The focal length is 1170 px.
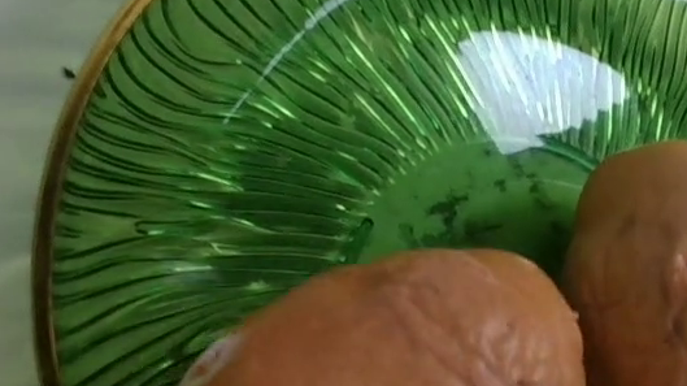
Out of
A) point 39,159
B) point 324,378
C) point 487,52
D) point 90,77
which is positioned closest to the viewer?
point 324,378

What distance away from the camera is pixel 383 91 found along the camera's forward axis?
0.286m

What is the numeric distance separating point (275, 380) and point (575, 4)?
155mm

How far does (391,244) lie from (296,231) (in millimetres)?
26

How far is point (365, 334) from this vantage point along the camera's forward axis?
0.206m

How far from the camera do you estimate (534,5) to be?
304mm

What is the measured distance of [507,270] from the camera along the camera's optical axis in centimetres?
22.7

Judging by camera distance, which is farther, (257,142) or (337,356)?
(257,142)

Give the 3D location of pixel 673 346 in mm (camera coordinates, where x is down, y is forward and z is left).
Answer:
(33, 244, -70)

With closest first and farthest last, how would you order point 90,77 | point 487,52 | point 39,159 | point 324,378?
point 324,378
point 90,77
point 39,159
point 487,52

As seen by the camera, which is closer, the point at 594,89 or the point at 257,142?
the point at 257,142

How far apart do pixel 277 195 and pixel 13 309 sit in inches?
2.38

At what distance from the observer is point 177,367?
0.247 metres

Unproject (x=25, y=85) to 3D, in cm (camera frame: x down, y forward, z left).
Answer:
(-2.3, 25.6, 6.7)

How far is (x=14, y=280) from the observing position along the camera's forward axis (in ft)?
0.815

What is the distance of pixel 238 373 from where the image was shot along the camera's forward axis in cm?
20.4

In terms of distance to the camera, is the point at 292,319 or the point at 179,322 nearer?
the point at 292,319

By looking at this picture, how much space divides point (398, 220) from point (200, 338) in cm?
6.0

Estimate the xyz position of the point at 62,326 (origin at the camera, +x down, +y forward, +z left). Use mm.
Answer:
(25, 226, 52)

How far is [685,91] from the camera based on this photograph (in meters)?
0.326

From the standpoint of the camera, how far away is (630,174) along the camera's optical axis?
0.263m
